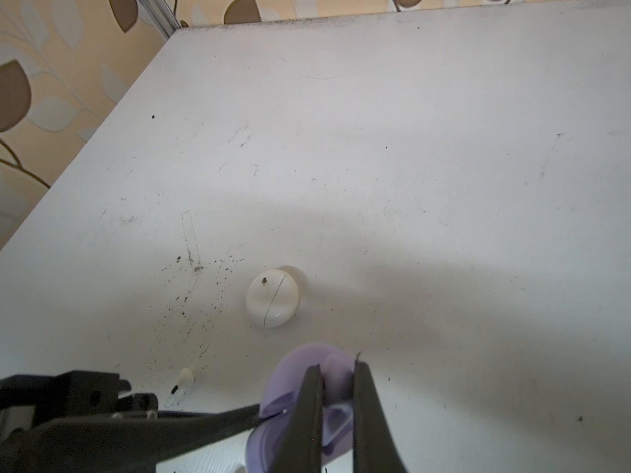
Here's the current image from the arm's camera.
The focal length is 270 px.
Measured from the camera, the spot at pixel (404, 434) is 19.3 cm away.
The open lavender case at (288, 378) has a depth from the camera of 10.8 cm.
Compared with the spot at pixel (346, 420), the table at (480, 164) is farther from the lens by 15.9 cm.
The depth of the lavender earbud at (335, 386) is 9.5 cm.
